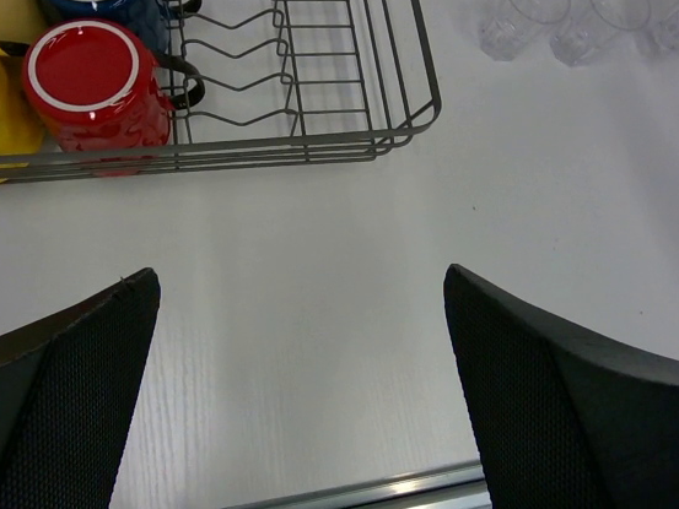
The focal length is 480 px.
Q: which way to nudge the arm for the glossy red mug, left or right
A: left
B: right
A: A
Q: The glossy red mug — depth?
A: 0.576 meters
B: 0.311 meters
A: B
